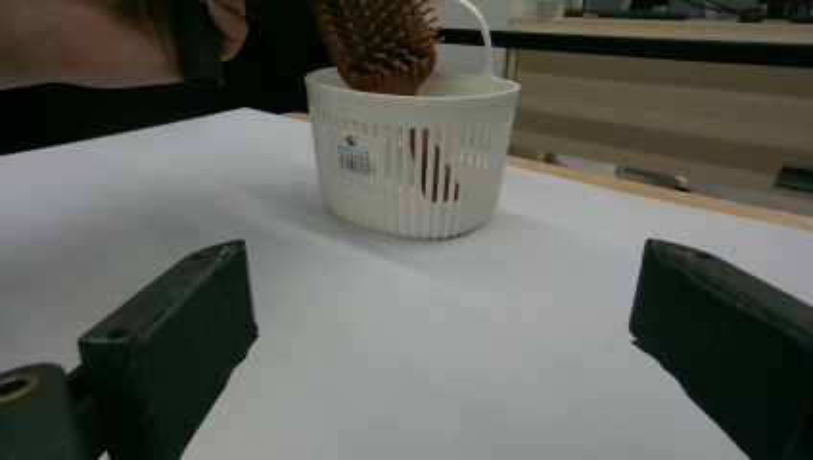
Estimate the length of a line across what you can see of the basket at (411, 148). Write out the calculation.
Physical size ~ 16.3 cm
Opposite edges: (320, 186), (519, 87)
Apparent size = sqrt((519 - 320)**2 + (186 - 87)**2) = 222 px
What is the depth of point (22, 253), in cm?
27.6
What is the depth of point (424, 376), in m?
0.19
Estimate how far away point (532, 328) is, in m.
0.22
